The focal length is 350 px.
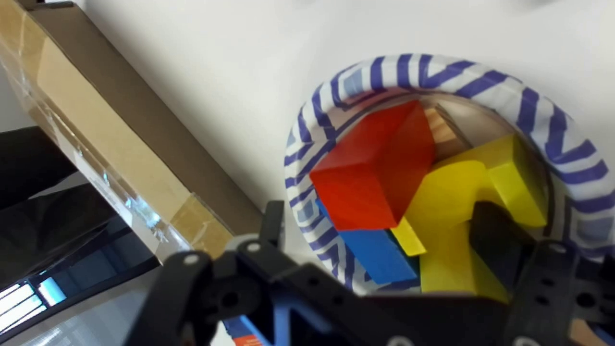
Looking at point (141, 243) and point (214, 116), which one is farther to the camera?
point (141, 243)

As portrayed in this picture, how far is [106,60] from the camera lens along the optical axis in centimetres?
26.7

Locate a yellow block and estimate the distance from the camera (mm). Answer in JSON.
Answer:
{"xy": [447, 197], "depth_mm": 156}

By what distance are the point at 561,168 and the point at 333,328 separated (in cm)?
9.4

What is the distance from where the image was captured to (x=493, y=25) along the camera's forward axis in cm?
14.3

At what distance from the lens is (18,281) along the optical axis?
91.1cm

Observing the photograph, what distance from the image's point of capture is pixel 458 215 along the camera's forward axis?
6.19 inches

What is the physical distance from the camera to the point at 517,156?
0.135 meters

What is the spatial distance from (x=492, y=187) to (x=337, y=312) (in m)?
0.094

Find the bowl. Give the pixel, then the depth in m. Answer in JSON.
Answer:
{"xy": [409, 72], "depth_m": 0.123}

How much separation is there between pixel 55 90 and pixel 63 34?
39 millimetres

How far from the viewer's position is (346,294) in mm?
87

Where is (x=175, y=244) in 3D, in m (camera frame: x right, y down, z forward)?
(-0.103, 0.055, 0.269)

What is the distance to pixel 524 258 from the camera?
0.124 meters

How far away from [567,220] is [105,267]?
12.229 feet

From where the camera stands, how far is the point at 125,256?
315.4 cm

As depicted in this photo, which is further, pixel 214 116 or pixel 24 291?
pixel 24 291

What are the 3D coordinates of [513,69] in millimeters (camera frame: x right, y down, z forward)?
(84, -43, 147)

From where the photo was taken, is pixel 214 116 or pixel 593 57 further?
pixel 214 116
